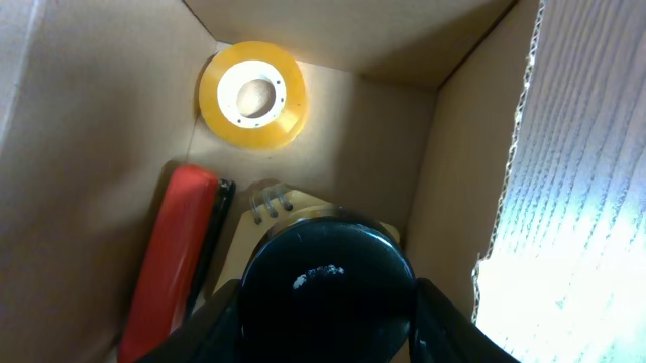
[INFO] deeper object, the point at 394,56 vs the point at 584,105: point at 584,105
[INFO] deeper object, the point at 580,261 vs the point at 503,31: point at 580,261
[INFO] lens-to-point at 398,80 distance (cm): 17.3
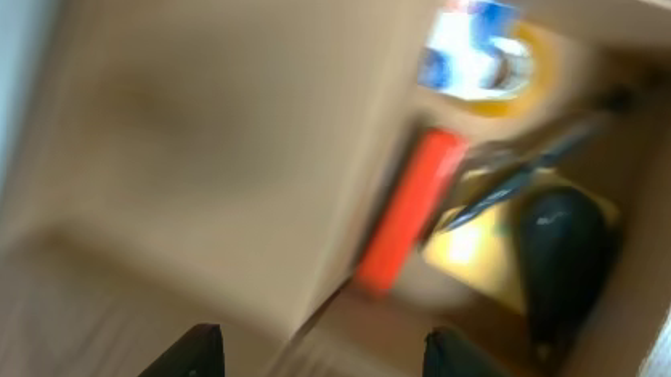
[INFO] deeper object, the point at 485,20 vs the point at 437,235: point at 437,235
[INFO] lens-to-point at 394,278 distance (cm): 30.3
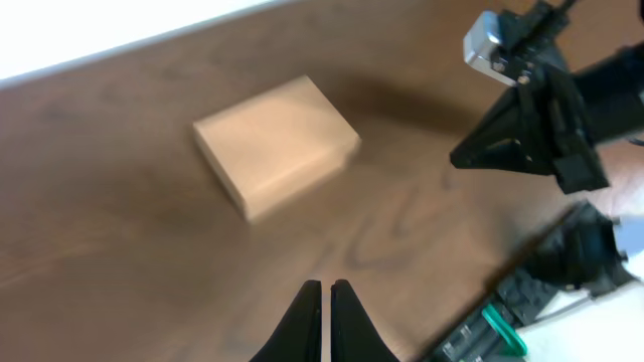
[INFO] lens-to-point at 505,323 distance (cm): 47.6
